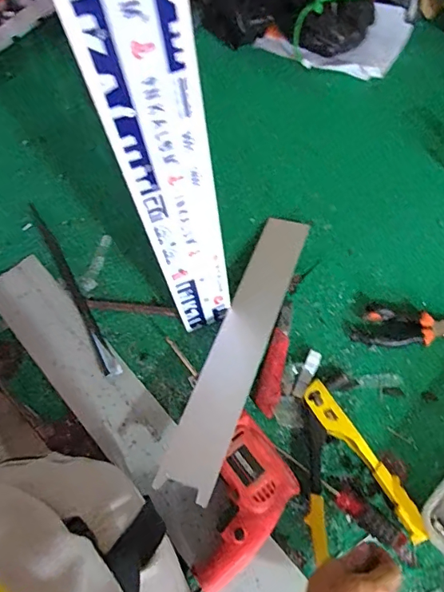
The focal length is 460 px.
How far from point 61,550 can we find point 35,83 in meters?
0.990

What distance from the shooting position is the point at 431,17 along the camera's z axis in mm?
937

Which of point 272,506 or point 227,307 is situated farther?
point 227,307

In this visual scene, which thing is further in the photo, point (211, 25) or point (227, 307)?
point (211, 25)

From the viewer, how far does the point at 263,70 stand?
96.1cm

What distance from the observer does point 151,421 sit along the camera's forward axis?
0.684 m

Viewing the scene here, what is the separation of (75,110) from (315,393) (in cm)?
76.3

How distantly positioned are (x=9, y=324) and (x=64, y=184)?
28.3 cm

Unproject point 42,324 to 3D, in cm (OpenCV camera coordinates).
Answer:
(-28.8, 4.8, 77.3)

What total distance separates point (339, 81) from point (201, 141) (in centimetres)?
68.6

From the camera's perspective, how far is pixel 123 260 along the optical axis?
0.823 m

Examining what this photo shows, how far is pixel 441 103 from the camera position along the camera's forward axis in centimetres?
90.0

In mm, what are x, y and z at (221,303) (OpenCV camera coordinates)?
(2, 12, 704)

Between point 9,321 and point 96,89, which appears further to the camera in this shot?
point 9,321

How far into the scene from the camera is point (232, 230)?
2.714ft

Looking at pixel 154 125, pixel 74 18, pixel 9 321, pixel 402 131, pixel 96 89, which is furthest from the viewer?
pixel 402 131

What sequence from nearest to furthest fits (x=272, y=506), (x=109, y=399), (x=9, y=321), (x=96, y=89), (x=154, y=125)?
(x=96, y=89), (x=154, y=125), (x=272, y=506), (x=109, y=399), (x=9, y=321)

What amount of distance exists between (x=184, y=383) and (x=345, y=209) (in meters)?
0.418

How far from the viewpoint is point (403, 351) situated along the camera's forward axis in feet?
2.258

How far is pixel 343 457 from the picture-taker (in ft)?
2.101

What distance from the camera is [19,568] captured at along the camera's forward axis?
0.289 metres

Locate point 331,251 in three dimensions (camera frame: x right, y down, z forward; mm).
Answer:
(194, -77, 785)

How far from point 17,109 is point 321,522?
3.157 ft
